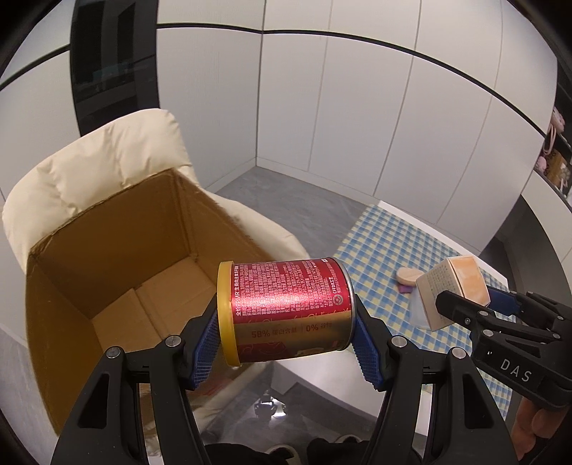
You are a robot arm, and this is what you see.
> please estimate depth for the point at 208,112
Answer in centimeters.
97cm
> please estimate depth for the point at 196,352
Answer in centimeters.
7cm
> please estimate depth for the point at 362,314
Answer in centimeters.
9cm
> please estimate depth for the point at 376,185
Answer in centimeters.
126cm
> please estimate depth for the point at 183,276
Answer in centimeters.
42cm
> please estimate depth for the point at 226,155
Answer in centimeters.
129cm
